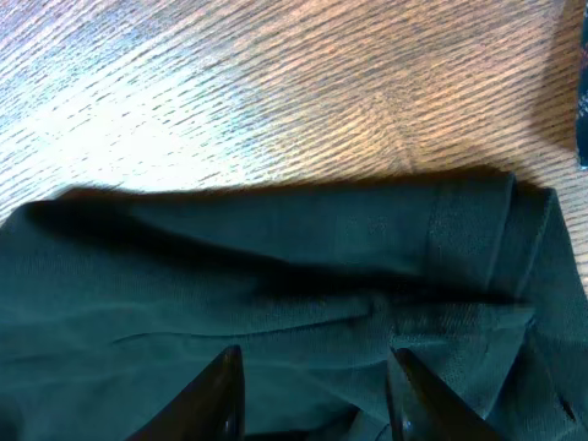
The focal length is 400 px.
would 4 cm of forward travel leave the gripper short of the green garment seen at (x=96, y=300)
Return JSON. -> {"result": true}
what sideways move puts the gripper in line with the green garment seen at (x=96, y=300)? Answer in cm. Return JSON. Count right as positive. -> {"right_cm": -9.5}
